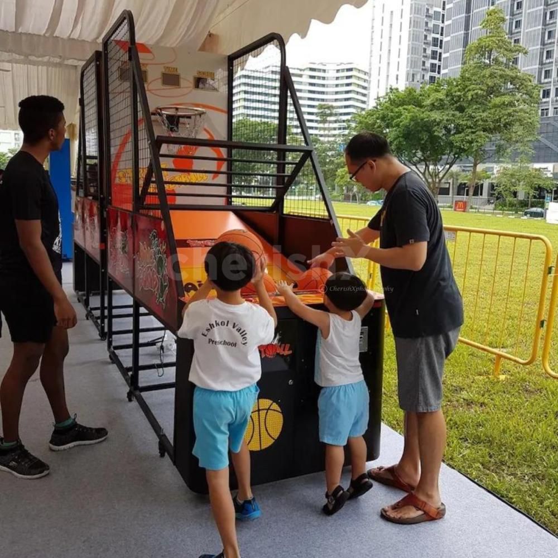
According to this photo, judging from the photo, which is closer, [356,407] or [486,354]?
[356,407]

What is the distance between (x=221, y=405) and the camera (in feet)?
5.86

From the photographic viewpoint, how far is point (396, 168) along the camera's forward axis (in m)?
2.08

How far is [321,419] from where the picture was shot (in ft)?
7.18

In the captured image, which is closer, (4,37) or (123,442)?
(123,442)

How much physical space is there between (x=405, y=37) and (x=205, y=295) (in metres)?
4.56

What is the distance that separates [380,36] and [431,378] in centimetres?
408

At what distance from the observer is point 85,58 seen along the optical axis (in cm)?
562

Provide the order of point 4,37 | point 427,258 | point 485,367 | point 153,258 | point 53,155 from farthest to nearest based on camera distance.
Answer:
point 53,155 > point 4,37 > point 485,367 > point 153,258 > point 427,258

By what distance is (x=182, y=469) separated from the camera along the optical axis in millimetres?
2230

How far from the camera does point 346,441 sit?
7.07 ft

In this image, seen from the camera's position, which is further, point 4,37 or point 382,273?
point 4,37

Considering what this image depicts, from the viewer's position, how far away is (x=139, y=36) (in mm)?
5184

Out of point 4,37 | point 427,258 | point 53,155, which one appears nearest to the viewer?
point 427,258

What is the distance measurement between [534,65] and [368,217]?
392 cm

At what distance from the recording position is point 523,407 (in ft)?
11.8

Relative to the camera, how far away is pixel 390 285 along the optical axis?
2152 mm

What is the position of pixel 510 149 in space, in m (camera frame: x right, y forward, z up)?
(3.72, 8.20, 2.09)

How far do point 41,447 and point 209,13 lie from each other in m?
3.77

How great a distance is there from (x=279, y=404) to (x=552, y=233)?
9.14m

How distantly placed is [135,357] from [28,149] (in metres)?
1.43

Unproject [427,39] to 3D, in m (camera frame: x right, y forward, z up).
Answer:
(1.70, 5.81, 2.74)

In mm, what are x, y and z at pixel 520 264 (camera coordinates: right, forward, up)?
(4218, 8898, 258)
